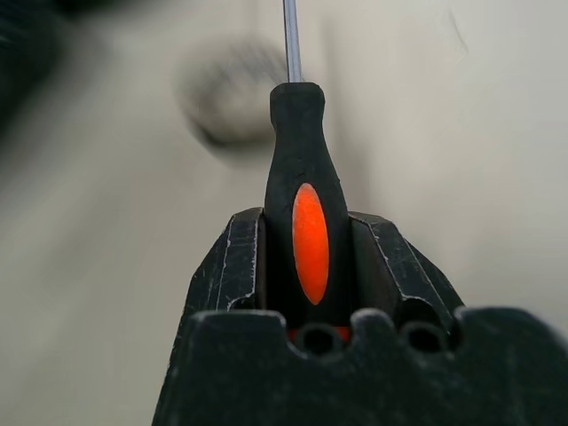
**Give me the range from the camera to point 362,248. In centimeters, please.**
It's about 8 cm away.

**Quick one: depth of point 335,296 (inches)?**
3 in.

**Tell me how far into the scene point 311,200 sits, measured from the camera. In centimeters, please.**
It's roughly 9 cm from the lens.

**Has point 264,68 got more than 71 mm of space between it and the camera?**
Yes

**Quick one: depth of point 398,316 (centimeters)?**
The camera is 6 cm from point 398,316.

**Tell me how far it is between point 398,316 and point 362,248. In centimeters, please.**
The distance is about 2 cm.

